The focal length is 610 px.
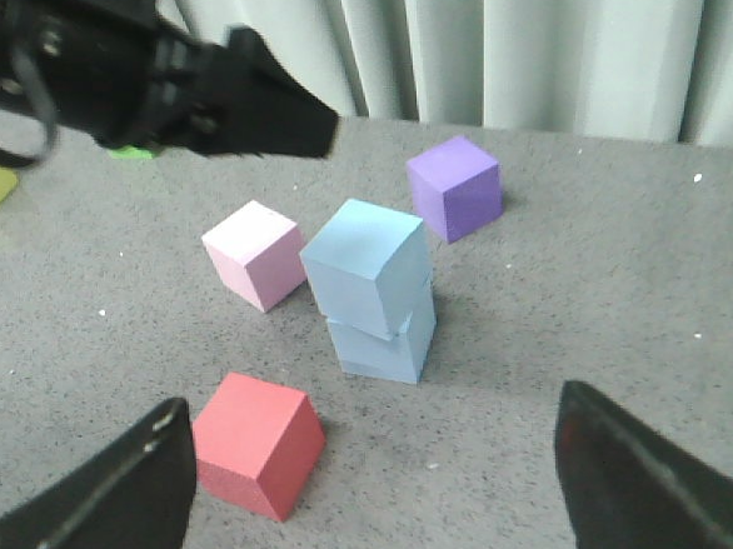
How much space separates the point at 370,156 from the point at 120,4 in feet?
1.454

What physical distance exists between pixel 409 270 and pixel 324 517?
0.165 meters

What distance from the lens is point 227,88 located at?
0.809ft

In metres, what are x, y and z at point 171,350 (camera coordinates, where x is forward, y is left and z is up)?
(0.520, 0.163, -0.064)

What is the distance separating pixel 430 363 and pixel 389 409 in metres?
0.049

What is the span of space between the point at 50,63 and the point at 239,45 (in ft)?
0.234

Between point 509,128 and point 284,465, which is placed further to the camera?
point 509,128

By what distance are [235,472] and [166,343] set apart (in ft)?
0.656

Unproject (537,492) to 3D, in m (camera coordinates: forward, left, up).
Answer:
(0.381, -0.105, -0.133)

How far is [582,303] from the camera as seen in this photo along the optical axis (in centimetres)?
47.7

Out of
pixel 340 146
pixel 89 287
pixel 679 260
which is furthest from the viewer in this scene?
pixel 340 146

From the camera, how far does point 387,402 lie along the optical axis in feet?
1.461

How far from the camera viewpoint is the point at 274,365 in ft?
1.601

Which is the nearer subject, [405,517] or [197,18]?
[405,517]

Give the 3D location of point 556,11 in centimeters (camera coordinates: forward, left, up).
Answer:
(58.5, -18.0, 24.9)

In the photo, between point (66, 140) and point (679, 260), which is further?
point (66, 140)

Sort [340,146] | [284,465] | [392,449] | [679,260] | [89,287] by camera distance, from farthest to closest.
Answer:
[340,146] → [89,287] → [679,260] → [392,449] → [284,465]

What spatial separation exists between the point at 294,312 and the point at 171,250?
171mm

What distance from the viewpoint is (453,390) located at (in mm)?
442

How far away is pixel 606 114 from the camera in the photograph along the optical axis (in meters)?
0.618

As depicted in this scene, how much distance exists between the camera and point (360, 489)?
40.2 cm

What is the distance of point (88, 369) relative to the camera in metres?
0.522

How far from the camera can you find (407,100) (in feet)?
2.411
